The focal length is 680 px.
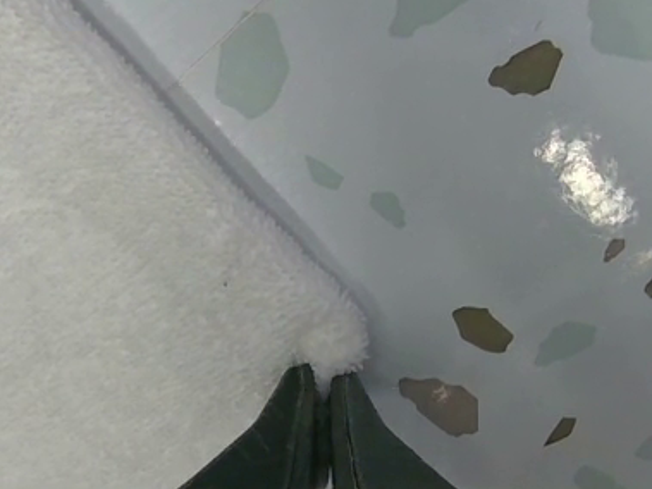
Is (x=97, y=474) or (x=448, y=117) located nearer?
(x=448, y=117)

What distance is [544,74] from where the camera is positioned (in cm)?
12.3

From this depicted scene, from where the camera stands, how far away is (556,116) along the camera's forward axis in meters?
0.125

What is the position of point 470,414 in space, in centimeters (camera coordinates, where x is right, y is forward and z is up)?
(3.3, 14.9, -3.8)

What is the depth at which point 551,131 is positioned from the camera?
0.414 feet

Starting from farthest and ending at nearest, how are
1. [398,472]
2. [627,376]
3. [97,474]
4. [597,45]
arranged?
[97,474]
[627,376]
[597,45]
[398,472]

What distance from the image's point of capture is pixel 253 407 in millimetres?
151

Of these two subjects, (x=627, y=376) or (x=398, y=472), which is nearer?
(x=398, y=472)

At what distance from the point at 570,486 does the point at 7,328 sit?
134mm

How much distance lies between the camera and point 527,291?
5.42 inches

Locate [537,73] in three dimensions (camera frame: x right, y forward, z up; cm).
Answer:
(3.8, 12.3, 3.0)

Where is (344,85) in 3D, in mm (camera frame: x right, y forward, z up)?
(4, 127, 29)

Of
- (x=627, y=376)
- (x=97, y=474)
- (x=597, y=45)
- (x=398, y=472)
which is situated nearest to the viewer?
(x=398, y=472)

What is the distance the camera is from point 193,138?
0.134 m

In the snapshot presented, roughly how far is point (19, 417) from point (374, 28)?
0.119 meters

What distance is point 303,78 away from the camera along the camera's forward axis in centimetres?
12.8

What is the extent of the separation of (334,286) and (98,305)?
0.051 m

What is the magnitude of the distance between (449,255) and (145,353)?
0.229ft

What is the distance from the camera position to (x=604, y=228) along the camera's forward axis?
0.131m

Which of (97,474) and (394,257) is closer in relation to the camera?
(394,257)

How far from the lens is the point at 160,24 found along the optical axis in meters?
0.128

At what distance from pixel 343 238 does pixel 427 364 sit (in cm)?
3.4
